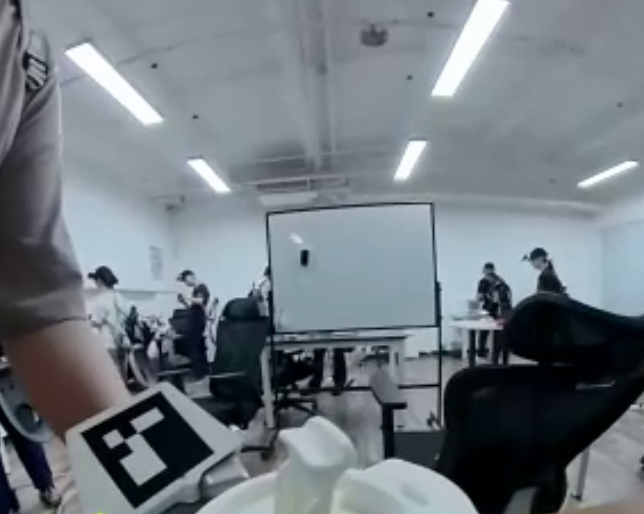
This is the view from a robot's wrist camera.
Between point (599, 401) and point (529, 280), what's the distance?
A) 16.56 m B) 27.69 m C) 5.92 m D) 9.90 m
C
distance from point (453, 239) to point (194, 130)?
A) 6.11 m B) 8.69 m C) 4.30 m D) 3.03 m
C
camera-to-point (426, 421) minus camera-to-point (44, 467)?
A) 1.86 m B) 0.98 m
B
